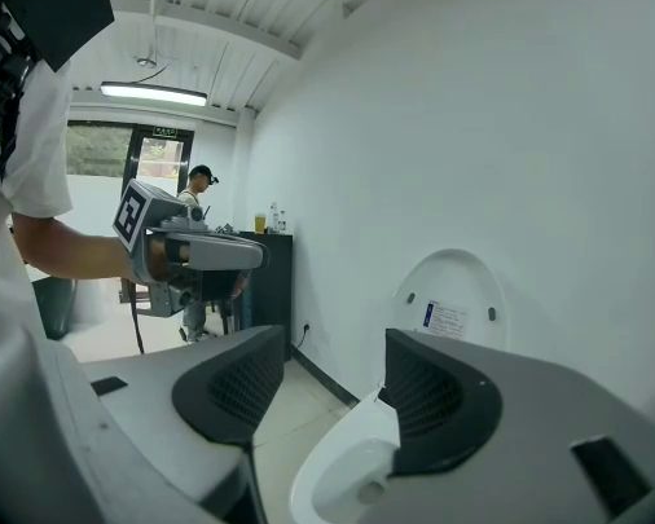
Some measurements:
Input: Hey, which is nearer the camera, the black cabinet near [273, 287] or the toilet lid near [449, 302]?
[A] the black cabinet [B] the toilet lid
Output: B
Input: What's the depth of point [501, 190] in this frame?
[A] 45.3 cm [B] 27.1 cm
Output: A
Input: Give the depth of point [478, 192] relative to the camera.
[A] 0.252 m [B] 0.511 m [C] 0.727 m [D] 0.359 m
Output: B
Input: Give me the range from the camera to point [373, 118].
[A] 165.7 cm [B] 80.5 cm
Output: B
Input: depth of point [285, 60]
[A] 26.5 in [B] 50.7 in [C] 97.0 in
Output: B
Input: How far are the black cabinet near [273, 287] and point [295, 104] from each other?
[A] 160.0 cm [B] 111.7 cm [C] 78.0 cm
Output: A
